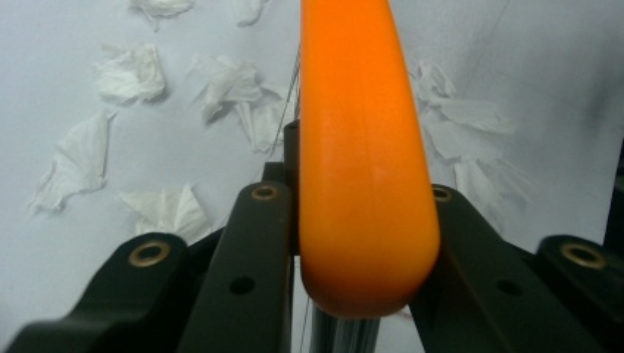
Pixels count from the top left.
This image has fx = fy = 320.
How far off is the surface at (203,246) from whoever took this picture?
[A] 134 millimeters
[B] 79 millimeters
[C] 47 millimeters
[B]
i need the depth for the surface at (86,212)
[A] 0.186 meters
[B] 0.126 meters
[A]
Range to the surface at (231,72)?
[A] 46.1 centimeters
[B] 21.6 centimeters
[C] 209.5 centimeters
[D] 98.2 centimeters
[B]
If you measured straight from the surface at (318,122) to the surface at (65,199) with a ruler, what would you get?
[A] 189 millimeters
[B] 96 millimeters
[A]
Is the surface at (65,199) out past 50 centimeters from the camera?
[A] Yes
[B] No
[B]
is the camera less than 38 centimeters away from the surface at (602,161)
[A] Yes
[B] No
[A]
